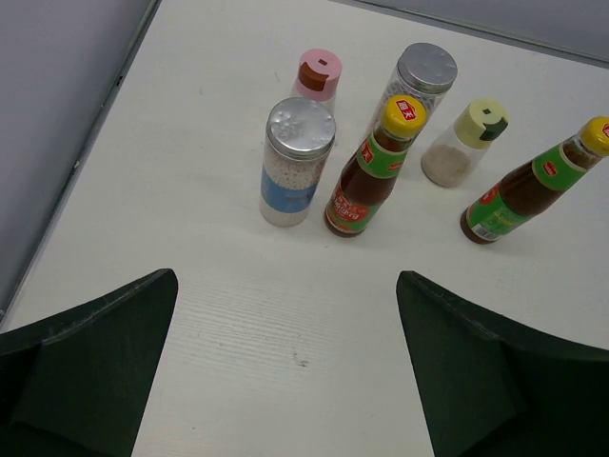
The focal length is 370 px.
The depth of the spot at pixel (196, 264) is 39.6 cm.
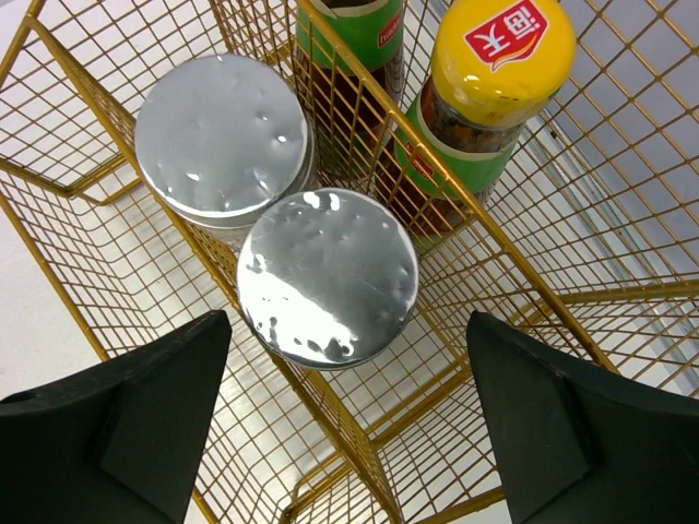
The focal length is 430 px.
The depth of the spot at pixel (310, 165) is 14.3 cm.
